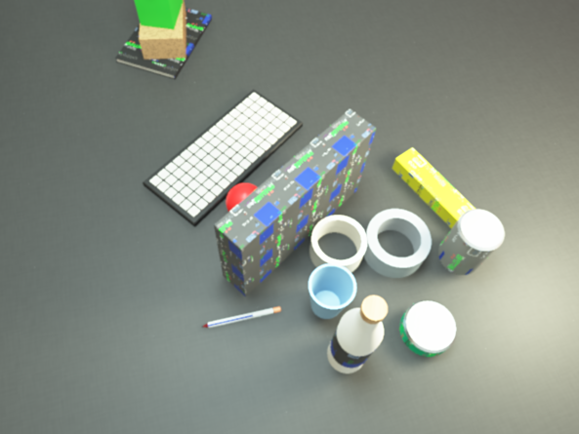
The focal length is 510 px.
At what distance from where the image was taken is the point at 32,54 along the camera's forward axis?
1.066 metres

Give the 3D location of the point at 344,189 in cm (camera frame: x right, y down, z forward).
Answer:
(9.4, -4.7, 87.2)

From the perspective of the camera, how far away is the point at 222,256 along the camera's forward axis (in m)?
0.767

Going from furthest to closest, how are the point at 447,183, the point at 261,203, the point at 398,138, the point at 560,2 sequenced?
the point at 560,2, the point at 398,138, the point at 447,183, the point at 261,203

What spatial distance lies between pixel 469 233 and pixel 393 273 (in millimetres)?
140

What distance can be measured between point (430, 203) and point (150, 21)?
65.6cm

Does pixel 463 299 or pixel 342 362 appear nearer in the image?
pixel 342 362

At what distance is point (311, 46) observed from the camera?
1118 millimetres

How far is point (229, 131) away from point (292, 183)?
0.990 ft

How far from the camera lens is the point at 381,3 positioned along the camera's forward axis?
3.928ft

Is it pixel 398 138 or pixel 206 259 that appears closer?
pixel 206 259

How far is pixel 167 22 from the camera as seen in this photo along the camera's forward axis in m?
1.014

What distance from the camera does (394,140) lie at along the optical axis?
3.296 ft

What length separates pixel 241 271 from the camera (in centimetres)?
74.5

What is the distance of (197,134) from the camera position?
3.244ft

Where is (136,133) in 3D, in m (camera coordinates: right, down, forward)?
(-0.296, -0.162, 0.983)

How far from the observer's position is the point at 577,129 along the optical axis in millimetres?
1043

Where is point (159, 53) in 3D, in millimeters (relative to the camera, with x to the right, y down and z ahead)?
(-268, -339, 1048)

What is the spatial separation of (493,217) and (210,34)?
0.717 metres

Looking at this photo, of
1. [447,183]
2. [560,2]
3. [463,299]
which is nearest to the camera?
[463,299]

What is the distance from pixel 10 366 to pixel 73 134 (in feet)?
1.427

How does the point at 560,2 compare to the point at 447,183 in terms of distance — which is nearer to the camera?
the point at 447,183

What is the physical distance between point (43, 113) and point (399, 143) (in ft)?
2.303
